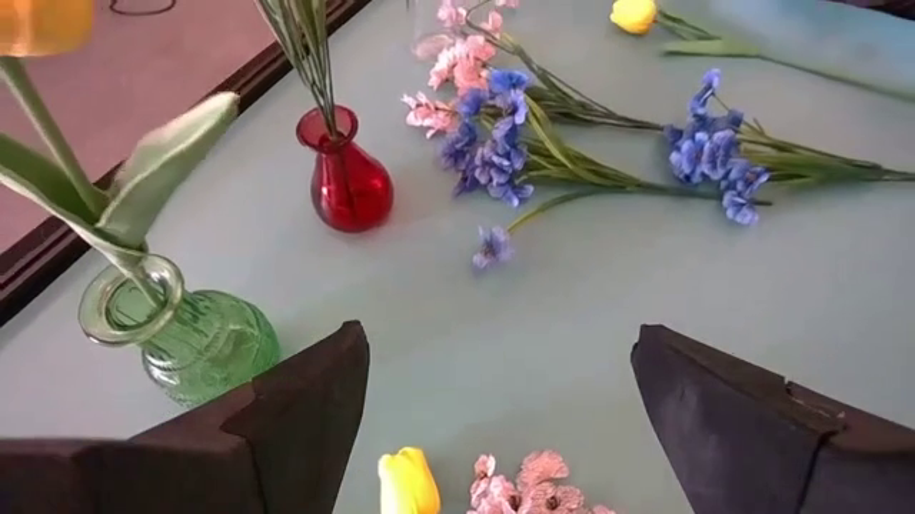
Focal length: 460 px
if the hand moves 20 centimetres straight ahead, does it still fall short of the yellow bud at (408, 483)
no
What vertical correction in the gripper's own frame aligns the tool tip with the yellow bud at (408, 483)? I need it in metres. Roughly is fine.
0.16 metres down
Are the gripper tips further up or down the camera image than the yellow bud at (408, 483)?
up
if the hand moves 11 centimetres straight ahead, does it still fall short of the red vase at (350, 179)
yes
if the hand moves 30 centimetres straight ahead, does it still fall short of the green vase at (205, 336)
no
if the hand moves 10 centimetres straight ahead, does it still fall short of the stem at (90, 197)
no
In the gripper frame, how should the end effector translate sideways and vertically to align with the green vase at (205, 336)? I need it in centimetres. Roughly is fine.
16 centimetres to the left, then 8 centimetres down
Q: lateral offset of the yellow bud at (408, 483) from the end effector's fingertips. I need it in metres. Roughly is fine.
0.04 metres to the left
